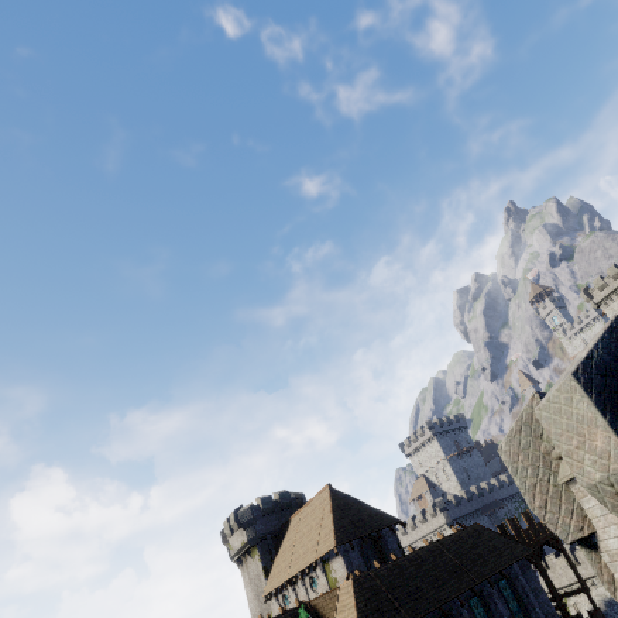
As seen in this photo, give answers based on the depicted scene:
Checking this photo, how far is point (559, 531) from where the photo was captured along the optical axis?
7.06 meters

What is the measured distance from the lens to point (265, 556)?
157ft

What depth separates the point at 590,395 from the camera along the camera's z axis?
5187 mm

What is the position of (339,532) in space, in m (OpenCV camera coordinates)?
(2.71, 18.07, 36.75)

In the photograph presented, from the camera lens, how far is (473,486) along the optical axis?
7746 centimetres

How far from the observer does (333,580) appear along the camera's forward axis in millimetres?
36311

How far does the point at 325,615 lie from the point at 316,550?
11.0 metres

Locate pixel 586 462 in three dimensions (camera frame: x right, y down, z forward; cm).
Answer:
(367, 202, 558)

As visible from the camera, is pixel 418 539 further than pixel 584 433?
Yes

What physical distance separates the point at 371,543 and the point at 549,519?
3757cm

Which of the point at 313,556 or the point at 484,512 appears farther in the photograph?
the point at 484,512

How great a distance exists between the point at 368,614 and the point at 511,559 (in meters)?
11.9

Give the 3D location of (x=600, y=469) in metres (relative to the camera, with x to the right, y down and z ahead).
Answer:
(3.70, 2.03, 5.34)

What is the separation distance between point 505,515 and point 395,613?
62345 mm

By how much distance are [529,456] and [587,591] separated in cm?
3775

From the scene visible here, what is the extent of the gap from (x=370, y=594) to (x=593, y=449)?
84.0 ft

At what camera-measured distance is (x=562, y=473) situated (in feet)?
23.2

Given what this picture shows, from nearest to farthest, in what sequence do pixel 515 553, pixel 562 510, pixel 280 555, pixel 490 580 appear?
pixel 562 510 → pixel 490 580 → pixel 515 553 → pixel 280 555

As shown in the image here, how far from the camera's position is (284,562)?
44249 mm

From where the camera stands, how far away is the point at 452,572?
28527 millimetres

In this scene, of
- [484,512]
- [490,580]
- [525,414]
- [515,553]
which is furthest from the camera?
[484,512]

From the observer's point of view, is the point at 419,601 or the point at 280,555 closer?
the point at 419,601

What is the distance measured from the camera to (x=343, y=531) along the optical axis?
36961mm
